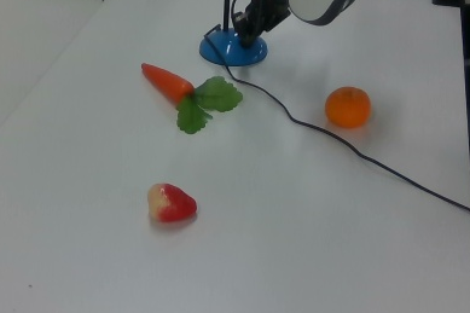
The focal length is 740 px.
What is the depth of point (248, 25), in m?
1.427
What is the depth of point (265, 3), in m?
1.323
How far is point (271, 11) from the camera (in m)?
1.333
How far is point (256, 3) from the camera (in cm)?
133.7
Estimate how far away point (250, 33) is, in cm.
141.5
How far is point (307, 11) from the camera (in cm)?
115.3
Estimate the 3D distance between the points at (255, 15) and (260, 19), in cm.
1.4
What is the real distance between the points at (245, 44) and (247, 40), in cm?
1.0
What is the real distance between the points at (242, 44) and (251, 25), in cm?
5.5
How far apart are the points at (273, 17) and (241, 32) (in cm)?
6.6
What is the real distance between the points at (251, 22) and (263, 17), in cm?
2.5
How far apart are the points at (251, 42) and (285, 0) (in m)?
0.156
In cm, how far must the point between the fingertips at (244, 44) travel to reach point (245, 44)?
1.8
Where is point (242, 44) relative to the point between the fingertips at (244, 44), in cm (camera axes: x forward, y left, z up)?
-1.9, 0.8, -0.3
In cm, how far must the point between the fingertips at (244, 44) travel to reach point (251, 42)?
2.1
